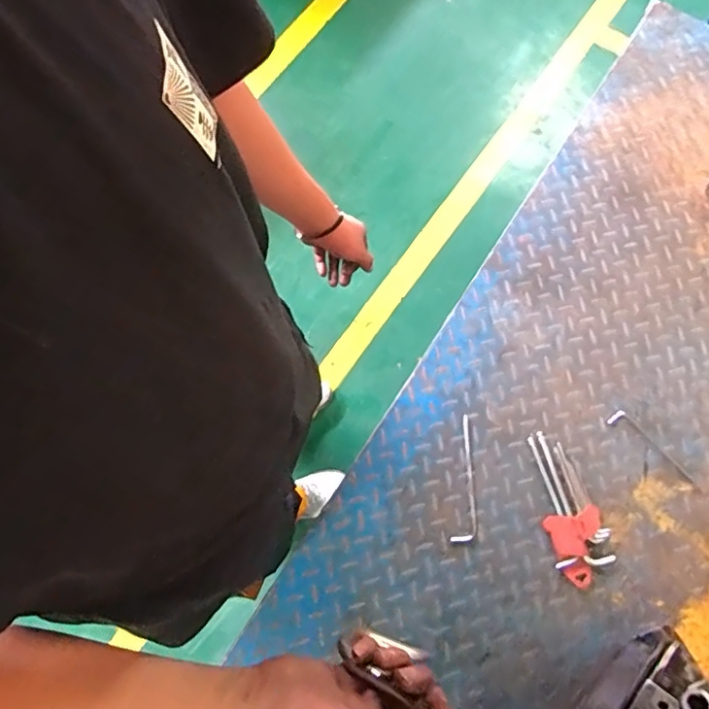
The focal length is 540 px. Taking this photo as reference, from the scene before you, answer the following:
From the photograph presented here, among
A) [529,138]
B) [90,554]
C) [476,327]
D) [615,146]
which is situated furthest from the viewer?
[529,138]

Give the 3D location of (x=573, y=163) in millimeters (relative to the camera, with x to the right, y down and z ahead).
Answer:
(397, -346, 981)

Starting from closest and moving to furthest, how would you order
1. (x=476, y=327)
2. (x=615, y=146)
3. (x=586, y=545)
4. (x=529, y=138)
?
(x=586, y=545) < (x=476, y=327) < (x=615, y=146) < (x=529, y=138)

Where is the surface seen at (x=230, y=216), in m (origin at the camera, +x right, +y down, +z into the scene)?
(-0.067, -0.075, 0.294)

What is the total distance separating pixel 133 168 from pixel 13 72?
51mm

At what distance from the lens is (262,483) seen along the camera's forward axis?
401 millimetres

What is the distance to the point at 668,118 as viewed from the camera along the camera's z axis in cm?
99.8

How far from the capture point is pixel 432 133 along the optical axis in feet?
6.19

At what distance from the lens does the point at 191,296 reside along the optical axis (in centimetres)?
26.1

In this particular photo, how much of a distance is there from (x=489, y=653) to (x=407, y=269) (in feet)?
3.98

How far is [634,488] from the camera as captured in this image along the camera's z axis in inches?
31.71

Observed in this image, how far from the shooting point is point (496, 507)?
80.4 centimetres

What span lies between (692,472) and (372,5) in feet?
6.64

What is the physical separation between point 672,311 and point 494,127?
4.091ft

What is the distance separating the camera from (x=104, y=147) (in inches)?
7.92

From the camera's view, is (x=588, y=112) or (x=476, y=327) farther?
(x=588, y=112)

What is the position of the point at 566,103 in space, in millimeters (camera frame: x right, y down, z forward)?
(757, -895, 1929)

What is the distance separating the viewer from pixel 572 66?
198.5 cm

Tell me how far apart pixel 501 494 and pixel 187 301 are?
0.67m

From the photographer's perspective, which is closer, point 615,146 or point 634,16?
point 615,146

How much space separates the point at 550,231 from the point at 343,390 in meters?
0.82

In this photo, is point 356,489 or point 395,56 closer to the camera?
point 356,489

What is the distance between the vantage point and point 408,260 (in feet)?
5.72
